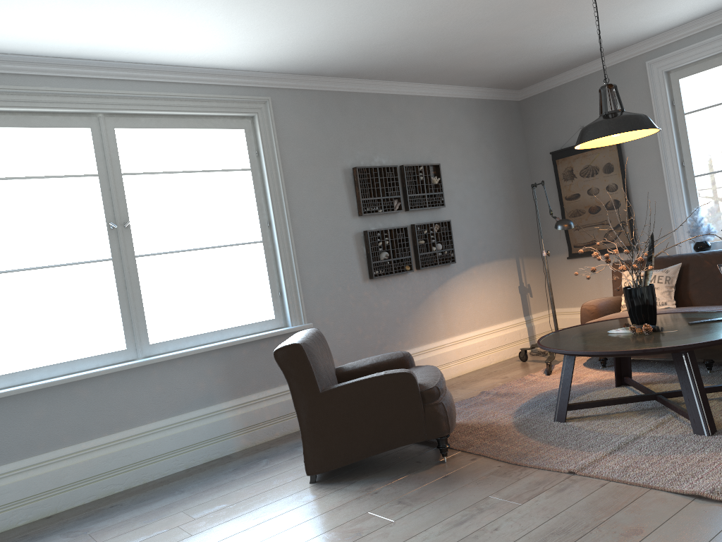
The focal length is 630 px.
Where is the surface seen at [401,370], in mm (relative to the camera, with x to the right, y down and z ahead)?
(224, 572, 3448)

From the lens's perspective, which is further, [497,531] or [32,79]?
[32,79]

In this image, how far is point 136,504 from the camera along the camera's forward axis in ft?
11.9

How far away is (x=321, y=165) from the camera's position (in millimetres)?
5142

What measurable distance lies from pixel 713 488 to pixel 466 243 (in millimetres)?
3754

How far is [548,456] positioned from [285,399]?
210cm

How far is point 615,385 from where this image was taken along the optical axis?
449 centimetres

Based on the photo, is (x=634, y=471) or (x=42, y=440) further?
(x=42, y=440)

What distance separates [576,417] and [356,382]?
1466 mm

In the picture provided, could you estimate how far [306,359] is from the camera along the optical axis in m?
3.45

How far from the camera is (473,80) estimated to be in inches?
237

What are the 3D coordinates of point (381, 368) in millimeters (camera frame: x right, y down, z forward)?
(130, 654, 4050)

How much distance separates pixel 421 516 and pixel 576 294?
435 cm

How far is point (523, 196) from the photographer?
6705mm

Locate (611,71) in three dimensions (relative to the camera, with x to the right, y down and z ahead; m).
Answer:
(2.39, -1.86, 5.96)

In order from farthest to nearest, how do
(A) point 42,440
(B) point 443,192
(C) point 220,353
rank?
(B) point 443,192 → (C) point 220,353 → (A) point 42,440

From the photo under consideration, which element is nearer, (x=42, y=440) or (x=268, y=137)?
(x=42, y=440)

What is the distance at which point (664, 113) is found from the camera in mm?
5608

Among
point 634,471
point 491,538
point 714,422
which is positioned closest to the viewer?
point 491,538

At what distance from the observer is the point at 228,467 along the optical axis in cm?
406

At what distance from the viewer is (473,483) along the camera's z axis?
3103mm

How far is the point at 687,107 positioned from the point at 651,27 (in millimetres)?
792

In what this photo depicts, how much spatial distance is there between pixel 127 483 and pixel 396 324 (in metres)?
2.49
